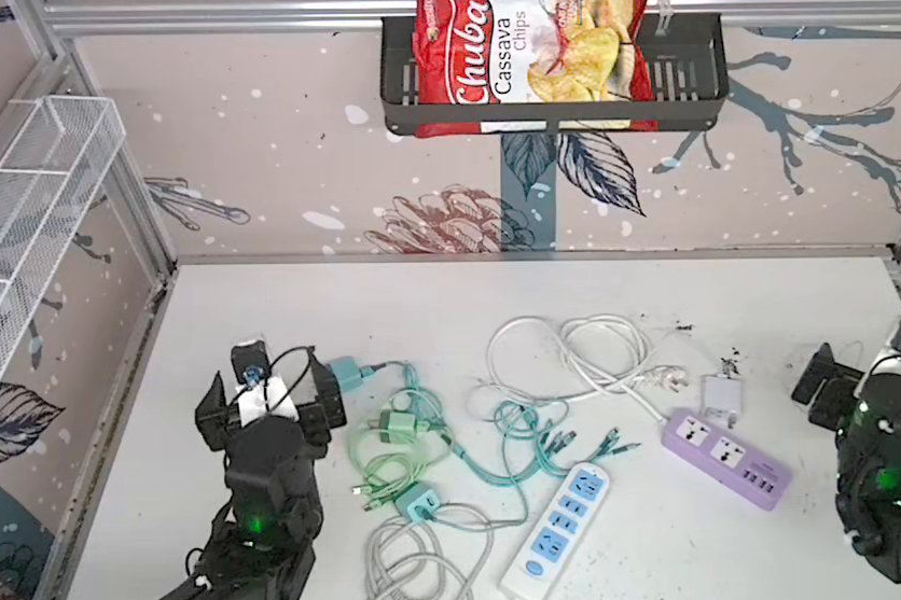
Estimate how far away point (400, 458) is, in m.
0.996
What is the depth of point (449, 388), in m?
1.074
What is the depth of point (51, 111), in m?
0.936
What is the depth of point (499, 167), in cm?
117.6
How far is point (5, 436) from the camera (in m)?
0.907
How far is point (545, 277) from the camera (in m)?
1.305
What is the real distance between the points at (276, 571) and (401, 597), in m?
0.272
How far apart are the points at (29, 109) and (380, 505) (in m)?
0.620
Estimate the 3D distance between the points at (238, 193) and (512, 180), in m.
0.420
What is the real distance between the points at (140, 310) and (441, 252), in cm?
48.7
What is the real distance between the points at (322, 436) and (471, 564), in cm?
24.9
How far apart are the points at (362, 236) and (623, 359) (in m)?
0.468
